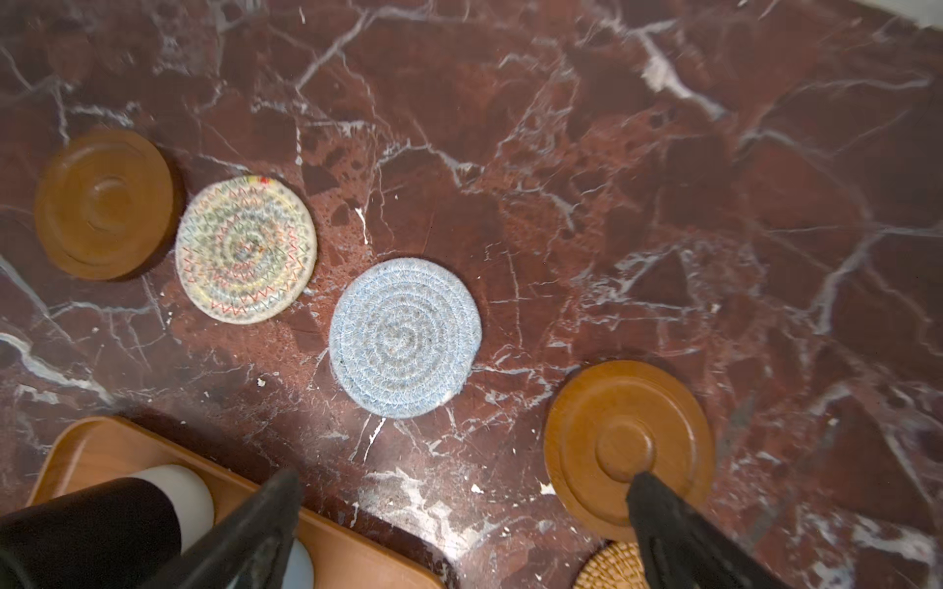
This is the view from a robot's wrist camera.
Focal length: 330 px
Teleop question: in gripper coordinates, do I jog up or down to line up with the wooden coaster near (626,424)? down
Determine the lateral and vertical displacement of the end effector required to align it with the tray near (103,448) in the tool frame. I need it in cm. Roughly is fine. left 26 and down 12
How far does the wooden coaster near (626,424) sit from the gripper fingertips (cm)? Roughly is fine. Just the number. 17
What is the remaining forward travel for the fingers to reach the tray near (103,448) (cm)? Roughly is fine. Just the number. 11
